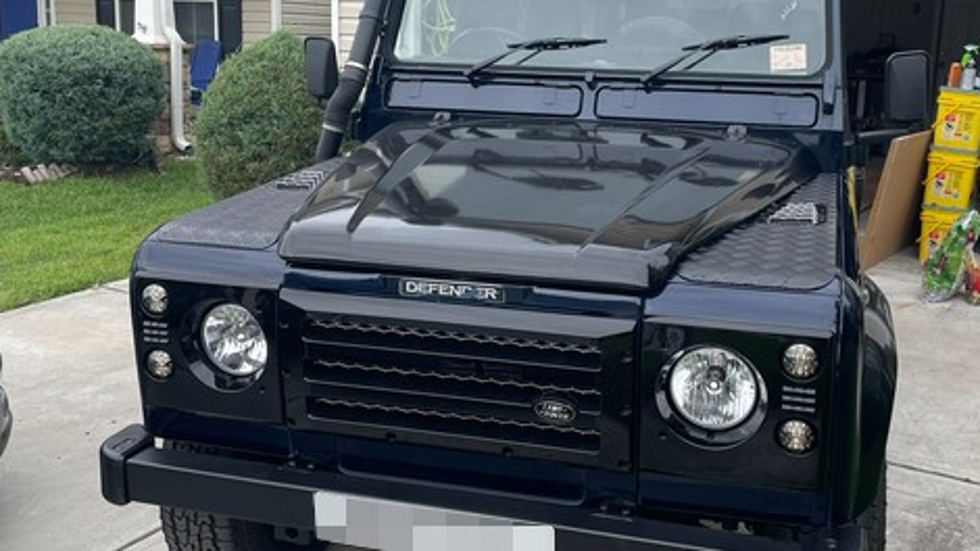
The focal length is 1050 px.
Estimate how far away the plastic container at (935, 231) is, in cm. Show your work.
Opposite edges: (965, 210), (920, 263)
Actual size ≈ 48.6 cm
Size in the image = √((965 - 920)² + (263 - 210)²) = 70 px
Depth = focal length · actual size / size in the image = 1050 · 48.6 / 70 = 729.0 cm
